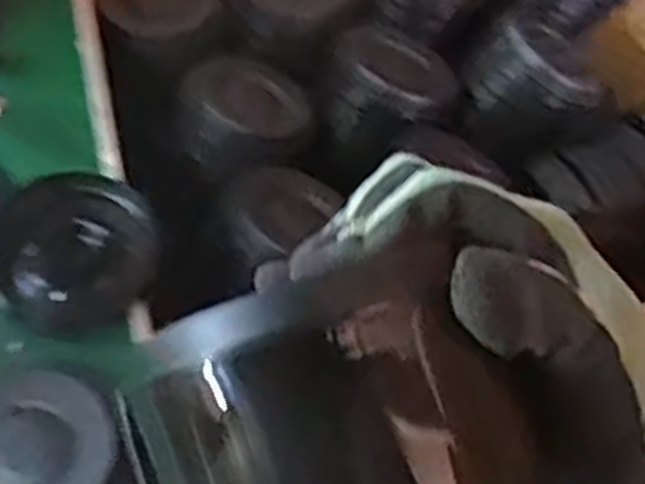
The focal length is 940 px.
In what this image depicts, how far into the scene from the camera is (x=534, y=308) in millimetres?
266

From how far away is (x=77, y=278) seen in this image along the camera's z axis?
67.1 cm

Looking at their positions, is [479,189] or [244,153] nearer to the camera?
[479,189]

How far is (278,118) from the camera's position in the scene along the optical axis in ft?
2.71

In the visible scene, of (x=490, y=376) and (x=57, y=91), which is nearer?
(x=490, y=376)

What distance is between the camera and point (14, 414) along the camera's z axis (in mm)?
585

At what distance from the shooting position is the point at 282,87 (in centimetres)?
85.3

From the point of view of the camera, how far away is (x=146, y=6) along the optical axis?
87.0 cm

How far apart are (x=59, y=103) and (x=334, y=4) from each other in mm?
286

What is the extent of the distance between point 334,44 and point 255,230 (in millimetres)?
247

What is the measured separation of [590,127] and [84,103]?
17.55 inches

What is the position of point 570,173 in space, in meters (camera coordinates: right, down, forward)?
(0.221, -0.060, 0.871)

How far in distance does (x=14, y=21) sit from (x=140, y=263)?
10.36 inches

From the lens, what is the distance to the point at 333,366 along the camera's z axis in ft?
0.91

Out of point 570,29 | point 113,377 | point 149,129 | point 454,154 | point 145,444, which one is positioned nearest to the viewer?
point 145,444

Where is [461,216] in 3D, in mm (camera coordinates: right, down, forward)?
(44, -8, 306)

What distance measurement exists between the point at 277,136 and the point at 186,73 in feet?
0.32

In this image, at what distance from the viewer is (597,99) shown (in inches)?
34.71

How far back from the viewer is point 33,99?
2.498 ft

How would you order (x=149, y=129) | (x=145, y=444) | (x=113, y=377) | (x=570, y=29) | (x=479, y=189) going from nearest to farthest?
(x=145, y=444)
(x=479, y=189)
(x=113, y=377)
(x=149, y=129)
(x=570, y=29)

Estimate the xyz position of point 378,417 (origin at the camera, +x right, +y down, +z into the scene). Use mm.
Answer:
(17, 52, 278)

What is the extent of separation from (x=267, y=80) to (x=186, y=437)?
0.61 m

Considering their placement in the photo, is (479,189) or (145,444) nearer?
(145,444)
